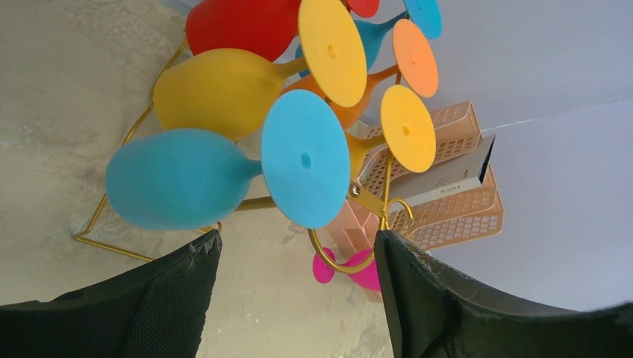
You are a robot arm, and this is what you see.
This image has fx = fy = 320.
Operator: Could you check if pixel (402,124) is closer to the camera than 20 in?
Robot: yes
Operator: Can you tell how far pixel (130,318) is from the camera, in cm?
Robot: Depth: 7.6 cm.
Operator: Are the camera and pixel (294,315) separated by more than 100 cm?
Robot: no
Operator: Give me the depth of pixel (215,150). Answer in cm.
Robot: Maybe 21.4 cm.
